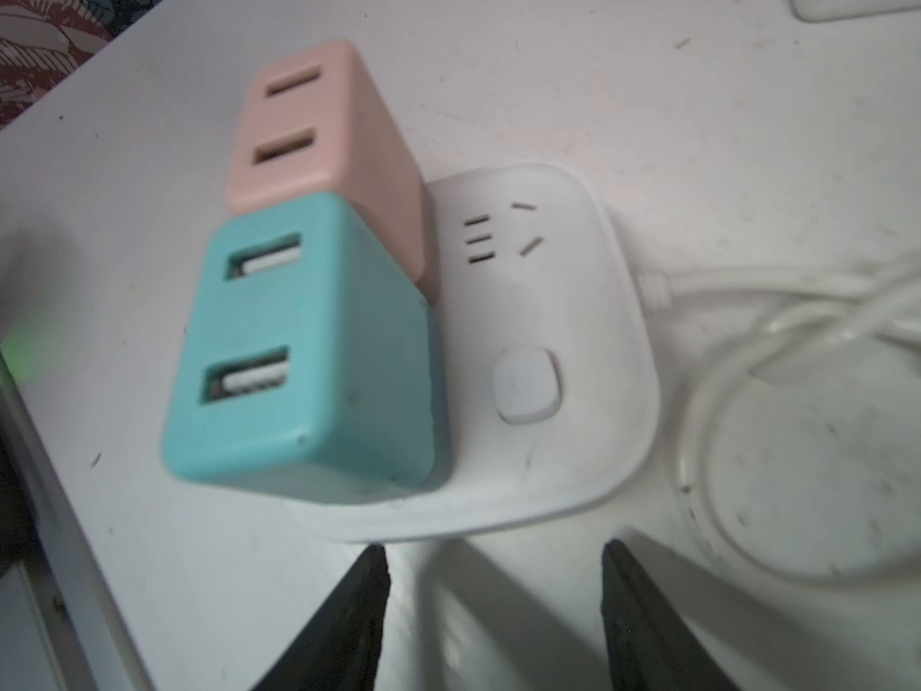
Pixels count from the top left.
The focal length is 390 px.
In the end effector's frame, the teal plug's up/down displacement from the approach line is 5.6 centimeters up.
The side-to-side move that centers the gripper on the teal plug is 2.5 centimeters left.
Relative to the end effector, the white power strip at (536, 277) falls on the right.
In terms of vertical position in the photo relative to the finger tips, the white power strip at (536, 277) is further up.
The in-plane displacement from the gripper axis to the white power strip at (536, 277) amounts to 1.3 centimeters right and 5.4 centimeters up.
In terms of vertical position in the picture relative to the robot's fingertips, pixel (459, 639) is further down.
